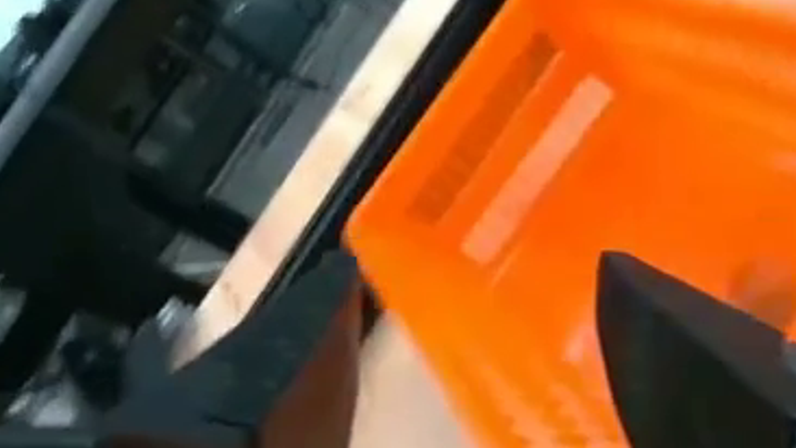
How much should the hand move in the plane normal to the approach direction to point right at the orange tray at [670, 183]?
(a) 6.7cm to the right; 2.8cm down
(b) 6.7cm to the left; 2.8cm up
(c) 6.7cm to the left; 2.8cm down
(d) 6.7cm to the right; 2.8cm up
a
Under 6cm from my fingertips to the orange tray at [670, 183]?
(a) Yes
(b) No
b
